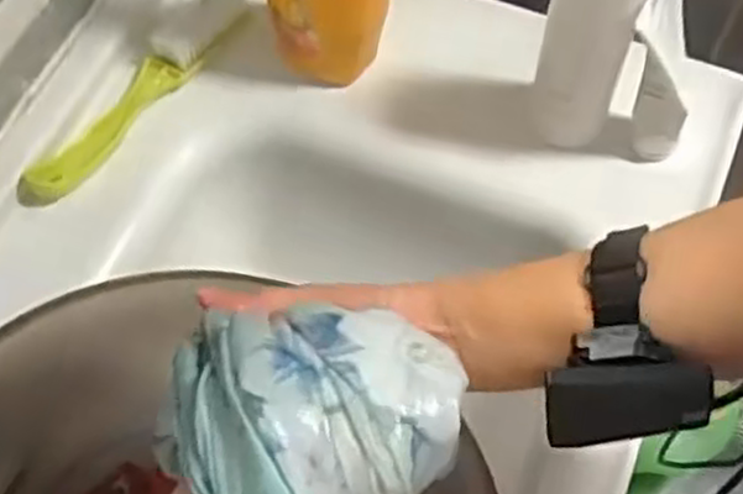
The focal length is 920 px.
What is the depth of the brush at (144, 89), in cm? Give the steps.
Opposite edges: (24, 205), (237, 0)
True span across the line of sight ≈ 23.6 cm
Span in the image = √((237 − 24)² + (205 − 0)²) = 296 px
Depth = focal length × true span / span in the image = 920 × 23.6 / 296 = 73.4 cm
